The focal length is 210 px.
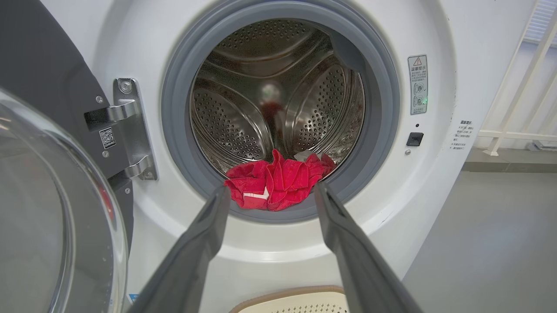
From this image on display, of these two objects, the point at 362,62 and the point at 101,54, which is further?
the point at 362,62

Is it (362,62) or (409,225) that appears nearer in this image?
(362,62)

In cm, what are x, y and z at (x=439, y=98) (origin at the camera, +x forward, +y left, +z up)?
(28.0, -21.6, 7.3)

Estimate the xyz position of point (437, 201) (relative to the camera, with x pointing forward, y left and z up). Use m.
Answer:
(0.345, -0.261, -0.081)

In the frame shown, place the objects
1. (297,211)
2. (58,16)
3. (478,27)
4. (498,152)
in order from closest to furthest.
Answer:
(58,16) < (478,27) < (297,211) < (498,152)

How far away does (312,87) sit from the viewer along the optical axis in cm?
54.8

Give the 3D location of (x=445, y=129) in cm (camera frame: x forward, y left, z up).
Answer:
(29.0, -23.3, 3.2)

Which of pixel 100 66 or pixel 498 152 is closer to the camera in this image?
pixel 100 66

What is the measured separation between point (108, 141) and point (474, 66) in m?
0.43

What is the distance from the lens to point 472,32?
0.23 meters

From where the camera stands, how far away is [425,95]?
0.28 meters

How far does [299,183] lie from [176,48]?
0.27m

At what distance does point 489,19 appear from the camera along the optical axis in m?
0.23

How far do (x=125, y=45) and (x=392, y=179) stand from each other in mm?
392

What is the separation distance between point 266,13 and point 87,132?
8.09 inches

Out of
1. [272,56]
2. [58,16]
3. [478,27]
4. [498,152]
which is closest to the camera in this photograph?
[58,16]

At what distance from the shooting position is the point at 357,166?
0.34 m

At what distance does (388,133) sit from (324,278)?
11.45 inches

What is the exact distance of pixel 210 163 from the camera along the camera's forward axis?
13.87 inches

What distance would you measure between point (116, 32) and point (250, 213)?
281 mm

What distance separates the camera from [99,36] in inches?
7.78

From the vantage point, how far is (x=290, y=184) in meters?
0.37

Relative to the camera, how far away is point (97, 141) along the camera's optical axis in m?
0.20
